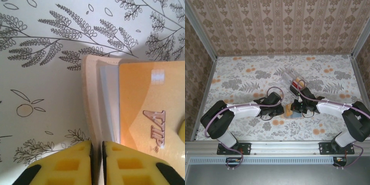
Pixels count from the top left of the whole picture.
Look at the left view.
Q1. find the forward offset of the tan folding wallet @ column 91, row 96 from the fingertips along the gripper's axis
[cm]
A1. about 1.6 centimetres

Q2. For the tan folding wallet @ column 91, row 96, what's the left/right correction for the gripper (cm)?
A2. 0.5 centimetres to the left

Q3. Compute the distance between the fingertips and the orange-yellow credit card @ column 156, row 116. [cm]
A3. about 4.6 centimetres

